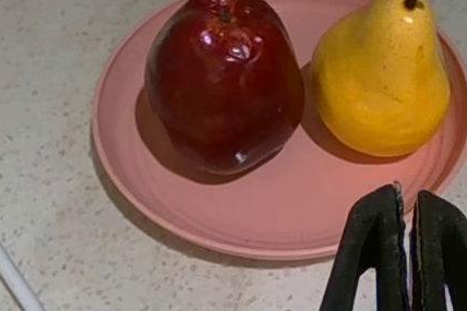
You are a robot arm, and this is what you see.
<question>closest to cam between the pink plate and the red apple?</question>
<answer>the red apple</answer>
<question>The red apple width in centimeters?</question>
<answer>roughly 6.5 cm</answer>
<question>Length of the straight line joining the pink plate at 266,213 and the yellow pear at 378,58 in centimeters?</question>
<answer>roughly 8.7 cm</answer>
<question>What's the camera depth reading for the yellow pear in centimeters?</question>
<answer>roughly 31.0 cm</answer>
